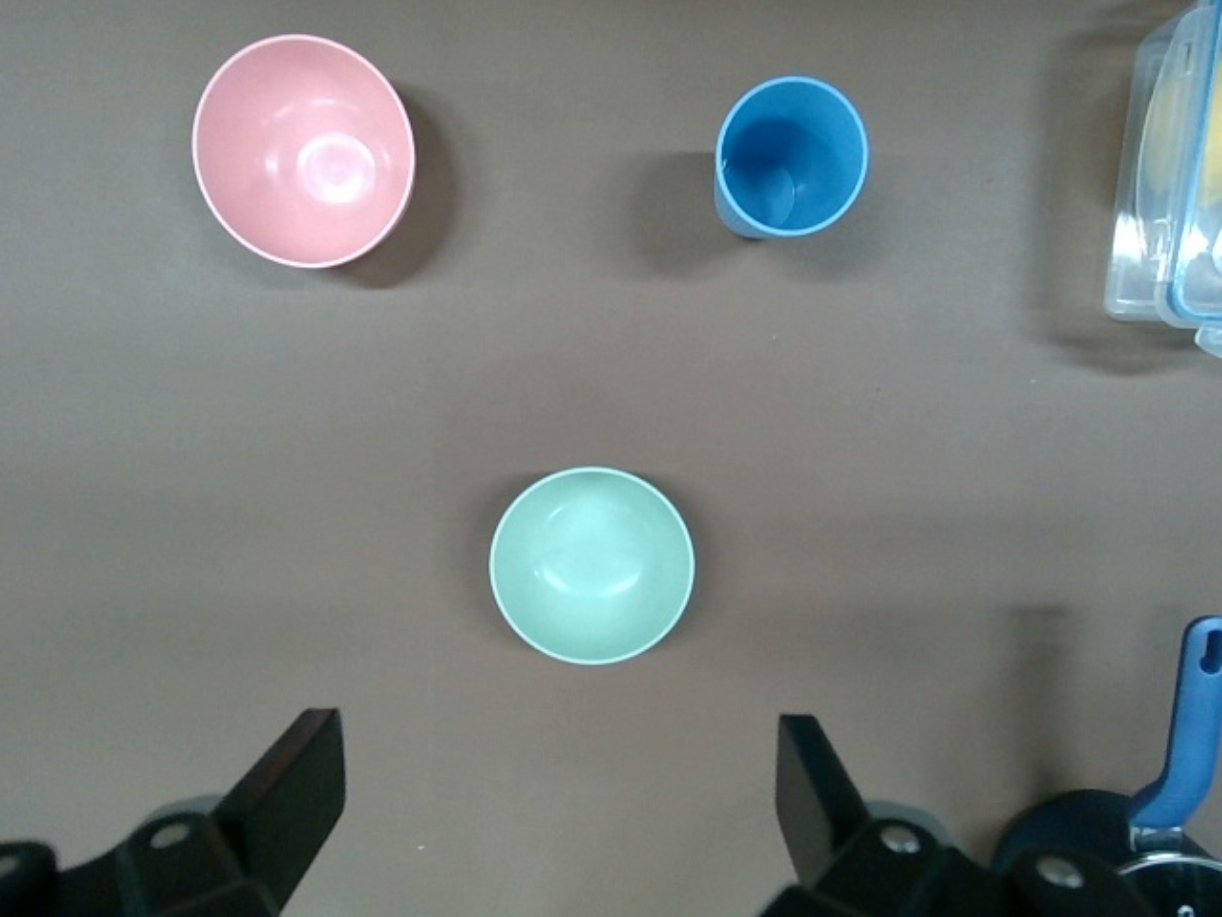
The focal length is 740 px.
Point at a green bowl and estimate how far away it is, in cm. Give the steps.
Location: (592, 564)
Endpoints: (489, 566), (694, 566)
Apparent size = 694 - 489 = 205 px
Real size ≈ 14.0 cm
Distance = focal length × real size / apparent size = 740 × 14.0 / 205 = 50.5 cm
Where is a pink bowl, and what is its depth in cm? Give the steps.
Location: (302, 148)
Endpoints: (193, 150), (413, 150)
Apparent size = 413 - 193 = 220 px
Real size ≈ 13.2 cm
Distance = focal length × real size / apparent size = 740 × 13.2 / 220 = 44.4 cm
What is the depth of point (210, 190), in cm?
45.1
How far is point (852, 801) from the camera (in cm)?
11.6
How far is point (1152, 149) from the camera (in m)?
0.464
